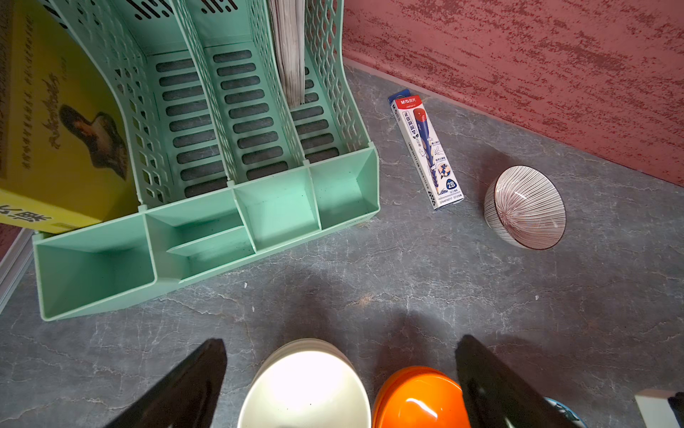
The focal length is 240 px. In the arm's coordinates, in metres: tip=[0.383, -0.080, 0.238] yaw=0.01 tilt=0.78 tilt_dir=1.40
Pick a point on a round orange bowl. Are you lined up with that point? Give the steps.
Round orange bowl: pixel (419, 398)
Where the gripper would land if lowered straight down: (308, 307)
Gap right in the picture ≈ 0.123 m
Gap up in the picture ≈ -0.089 m
Picture right, in the arm's axes = (cos(yaw), sin(yaw)) = (cos(0.01), sin(0.01)) = (1.000, 0.010)
Picture up, in the arm's axes = (-sin(yaw), cos(yaw)) = (-0.010, 1.000)
Move = gap right × picture right + gap up × picture up = 0.123 × (1.000, 0.010) + (-0.089) × (-0.010, 1.000) = (0.124, -0.088) m
Goal = tip + move = (0.383, -0.080) + (0.124, -0.088) = (0.507, -0.168) m
Distance to move = √(0.124² + (-0.088)²) = 0.152 m
Lined up (within 0.02 m)? 0.152 ≥ 0.02, so no
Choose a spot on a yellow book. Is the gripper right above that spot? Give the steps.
Yellow book: pixel (67, 184)
Where the gripper would land if lowered straight down: (308, 307)
Gap right in the picture ≈ -0.199 m
Gap up in the picture ≈ 0.095 m
Picture right, in the arm's axes = (cos(yaw), sin(yaw)) = (cos(0.01), sin(0.01)) = (1.000, 0.010)
Picture up, in the arm's axes = (-sin(yaw), cos(yaw)) = (-0.010, 1.000)
Move = gap right × picture right + gap up × picture up = -0.199 × (1.000, 0.010) + 0.095 × (-0.010, 1.000) = (-0.200, 0.093) m
Goal = tip + move = (0.383, -0.080) + (-0.200, 0.093) = (0.183, 0.013) m
Distance to move = √((-0.200)² + 0.093²) = 0.221 m
Lined up (within 0.02 m)? 0.221 ≥ 0.02, so no
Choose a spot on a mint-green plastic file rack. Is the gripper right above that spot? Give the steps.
Mint-green plastic file rack: pixel (267, 188)
Where the gripper would land if lowered straight down: (308, 307)
Gap right in the picture ≈ -0.054 m
Gap up in the picture ≈ 0.124 m
Picture right, in the arm's axes = (cos(yaw), sin(yaw)) = (cos(0.01), sin(0.01)) = (1.000, 0.010)
Picture up, in the arm's axes = (-sin(yaw), cos(yaw)) = (-0.010, 1.000)
Move = gap right × picture right + gap up × picture up = -0.054 × (1.000, 0.010) + 0.124 × (-0.010, 1.000) = (-0.055, 0.123) m
Goal = tip + move = (0.383, -0.080) + (-0.055, 0.123) = (0.328, 0.043) m
Distance to move = √((-0.055)² + 0.123²) = 0.135 m
Lined up (within 0.02 m)? 0.135 ≥ 0.02, so no
